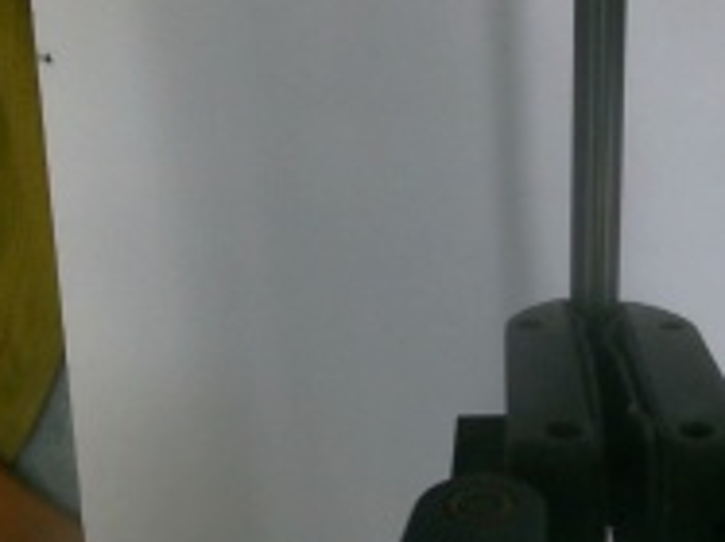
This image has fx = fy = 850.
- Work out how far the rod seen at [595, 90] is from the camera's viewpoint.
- 9.4 centimeters
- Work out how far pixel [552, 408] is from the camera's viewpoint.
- 7.7 centimeters
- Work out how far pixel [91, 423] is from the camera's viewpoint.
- 18.8 centimeters
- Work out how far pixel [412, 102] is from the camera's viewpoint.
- 16.5 centimeters
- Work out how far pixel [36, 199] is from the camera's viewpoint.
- 26.4 centimeters
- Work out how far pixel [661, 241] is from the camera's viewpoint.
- 15.4 centimeters
